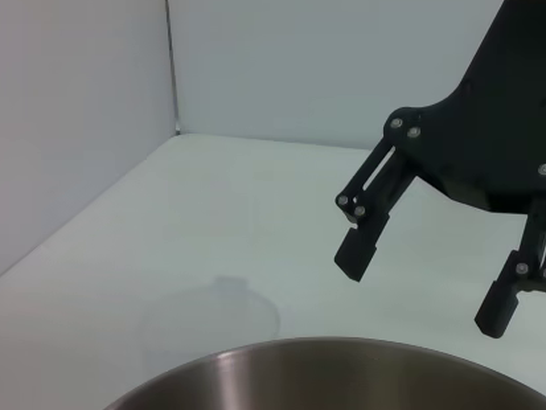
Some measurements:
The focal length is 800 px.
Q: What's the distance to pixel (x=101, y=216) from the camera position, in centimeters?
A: 68.1 cm
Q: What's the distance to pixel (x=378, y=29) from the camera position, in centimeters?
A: 75.3 cm
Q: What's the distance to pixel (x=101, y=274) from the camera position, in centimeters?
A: 59.6 cm
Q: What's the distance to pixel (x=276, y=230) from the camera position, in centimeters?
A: 65.3 cm
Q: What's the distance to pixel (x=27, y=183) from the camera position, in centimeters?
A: 61.2 cm
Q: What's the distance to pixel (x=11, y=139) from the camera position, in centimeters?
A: 58.7 cm
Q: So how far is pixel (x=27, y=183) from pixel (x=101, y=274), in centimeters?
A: 9.0 cm
